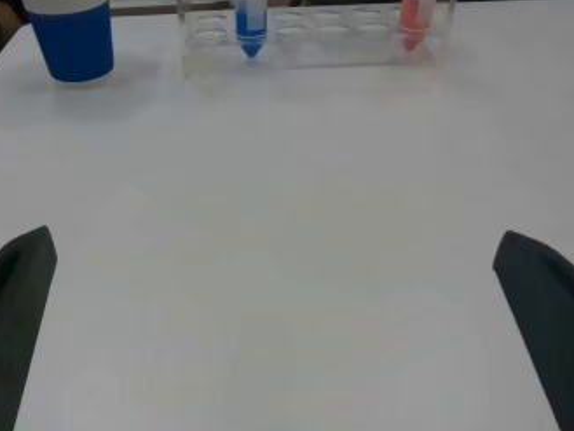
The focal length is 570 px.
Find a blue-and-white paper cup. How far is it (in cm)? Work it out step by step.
Location: (53, 7)
Edges: (32, 23), (109, 16)
Span in the image = sqrt((109 - 32)^2 + (23 - 16)^2) = 77 px
Real span: about 6.3 cm
Depth = focal length * real span / span in the image = 570 * 6.3 / 77 = 46.6 cm
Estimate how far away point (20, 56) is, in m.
0.566
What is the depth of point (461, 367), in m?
0.266
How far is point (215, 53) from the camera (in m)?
0.533
